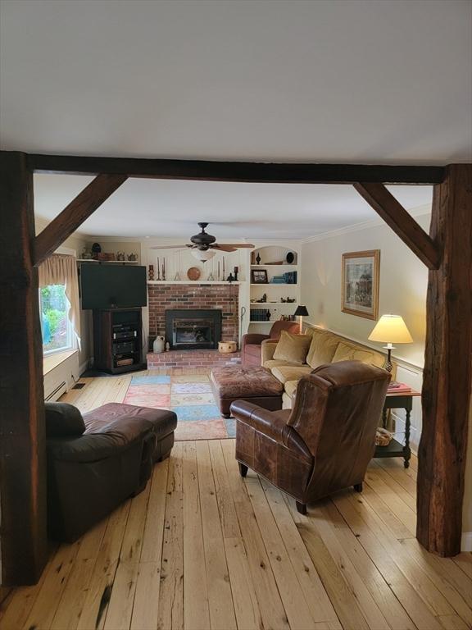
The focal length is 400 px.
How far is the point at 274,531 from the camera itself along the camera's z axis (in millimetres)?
2672

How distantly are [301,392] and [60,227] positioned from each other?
174 cm

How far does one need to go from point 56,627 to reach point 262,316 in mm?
6364

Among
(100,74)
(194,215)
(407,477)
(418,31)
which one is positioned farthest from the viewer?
(194,215)

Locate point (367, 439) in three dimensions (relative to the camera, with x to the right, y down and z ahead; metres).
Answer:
(0.97, 0.91, 2.97)

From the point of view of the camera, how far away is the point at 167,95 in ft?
4.78

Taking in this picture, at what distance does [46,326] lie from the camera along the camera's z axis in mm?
5660

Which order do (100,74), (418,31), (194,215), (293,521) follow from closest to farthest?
(418,31)
(100,74)
(293,521)
(194,215)

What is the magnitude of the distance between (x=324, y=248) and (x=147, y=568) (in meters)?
5.20

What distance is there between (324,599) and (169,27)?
8.38ft

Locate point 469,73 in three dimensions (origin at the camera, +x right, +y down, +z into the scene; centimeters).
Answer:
(75, -77, 129)

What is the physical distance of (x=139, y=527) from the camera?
8.89 ft

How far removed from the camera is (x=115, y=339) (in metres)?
6.90

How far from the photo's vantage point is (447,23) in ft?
3.42

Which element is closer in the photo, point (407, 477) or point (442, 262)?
point (442, 262)

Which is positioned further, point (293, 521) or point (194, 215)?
point (194, 215)

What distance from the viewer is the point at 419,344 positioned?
152 inches

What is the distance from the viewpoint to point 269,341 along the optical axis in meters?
6.14

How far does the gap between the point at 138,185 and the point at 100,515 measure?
2.29 meters

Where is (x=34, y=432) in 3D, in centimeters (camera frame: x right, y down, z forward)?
(-107, 63, 215)

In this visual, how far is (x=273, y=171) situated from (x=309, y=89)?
0.86 m

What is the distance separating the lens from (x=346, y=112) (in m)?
1.60

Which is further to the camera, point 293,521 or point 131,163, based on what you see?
point 293,521
